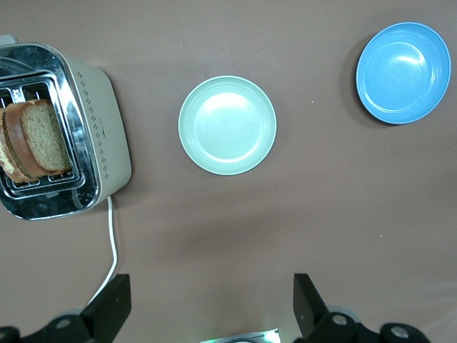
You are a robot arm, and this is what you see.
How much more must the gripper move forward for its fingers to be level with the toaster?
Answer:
around 9.1 in
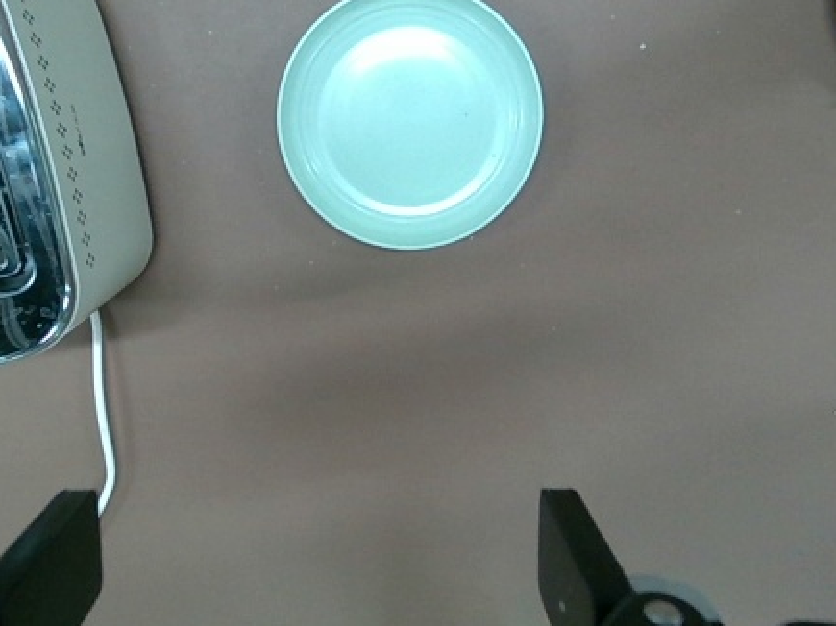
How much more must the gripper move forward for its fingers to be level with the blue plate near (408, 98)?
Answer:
around 16.5 in
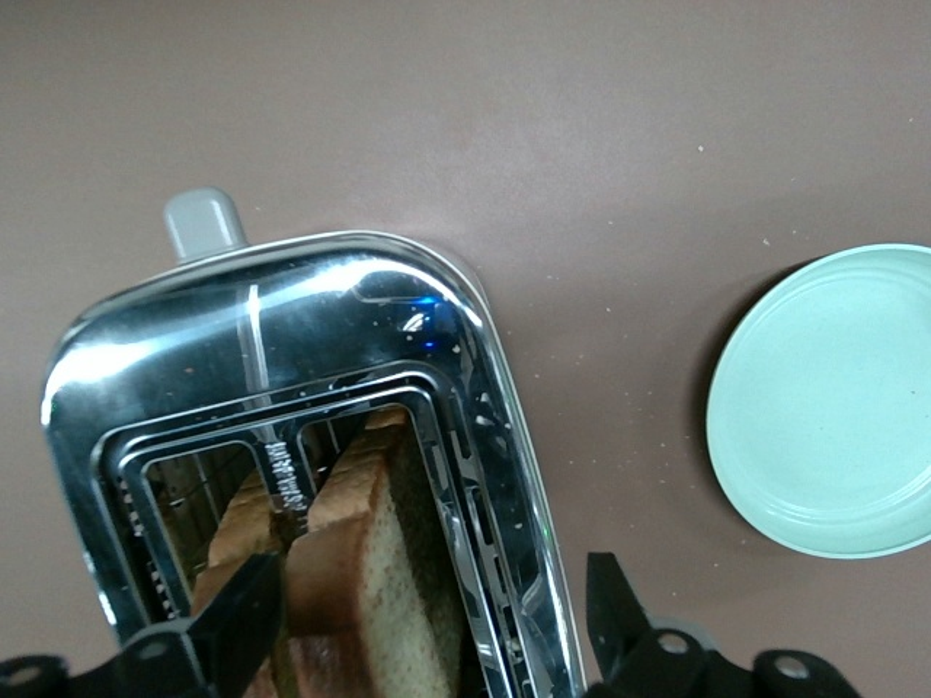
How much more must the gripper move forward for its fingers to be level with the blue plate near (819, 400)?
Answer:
around 7.7 in
